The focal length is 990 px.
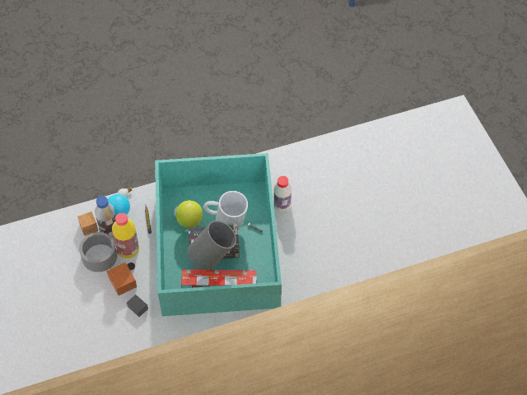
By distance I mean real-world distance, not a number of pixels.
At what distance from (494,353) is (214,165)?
2.917ft

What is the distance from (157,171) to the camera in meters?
2.582

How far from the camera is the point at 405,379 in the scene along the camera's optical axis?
8.274 ft

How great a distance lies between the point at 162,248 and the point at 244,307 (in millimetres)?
264

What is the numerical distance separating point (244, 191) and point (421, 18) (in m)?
1.770

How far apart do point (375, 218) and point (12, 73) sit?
1940mm

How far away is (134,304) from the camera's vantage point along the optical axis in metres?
2.470

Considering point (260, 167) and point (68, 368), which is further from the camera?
point (260, 167)

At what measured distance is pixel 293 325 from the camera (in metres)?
2.038

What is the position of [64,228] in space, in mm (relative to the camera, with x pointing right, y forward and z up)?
(-530, 2626, -82)

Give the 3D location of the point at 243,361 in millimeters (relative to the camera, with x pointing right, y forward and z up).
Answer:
(-43, 2096, -349)

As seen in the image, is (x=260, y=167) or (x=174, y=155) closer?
(x=260, y=167)

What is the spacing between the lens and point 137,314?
2.469 m

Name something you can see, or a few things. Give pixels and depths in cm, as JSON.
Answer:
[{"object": "mug", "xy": [230, 208], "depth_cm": 259.8}]

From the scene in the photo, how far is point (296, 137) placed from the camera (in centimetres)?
378.1

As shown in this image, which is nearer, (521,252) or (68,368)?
(521,252)

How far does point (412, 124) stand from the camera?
2.822m

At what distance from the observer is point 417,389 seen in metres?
2.612
